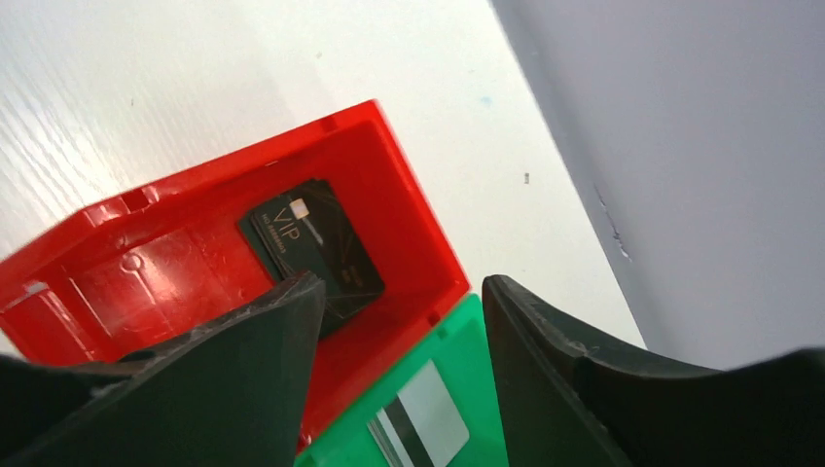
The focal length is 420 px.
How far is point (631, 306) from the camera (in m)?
0.486
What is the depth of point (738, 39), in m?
0.338
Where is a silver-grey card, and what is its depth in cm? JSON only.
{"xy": [418, 423], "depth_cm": 26.5}
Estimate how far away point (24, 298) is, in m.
0.158
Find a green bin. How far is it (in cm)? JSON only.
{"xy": [467, 336], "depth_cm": 24.1}
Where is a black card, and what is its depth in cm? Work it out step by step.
Position in the image: (313, 248)
Edge pixels: (278, 196), (352, 316)
Size in the image = √((352 - 278)² + (316 - 196)²) = 141 px
Physical size ≈ 8.6 cm
Distance = focal length · physical size / size in the image = 420 · 8.6 / 141 = 25.6 cm
